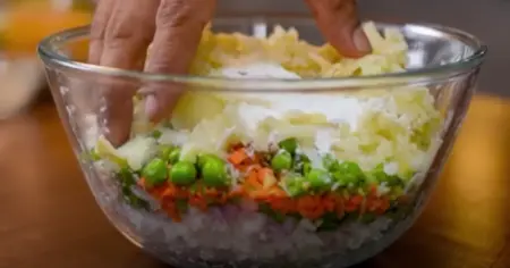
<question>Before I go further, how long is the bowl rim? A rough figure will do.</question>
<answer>Estimated 19 centimeters.</answer>
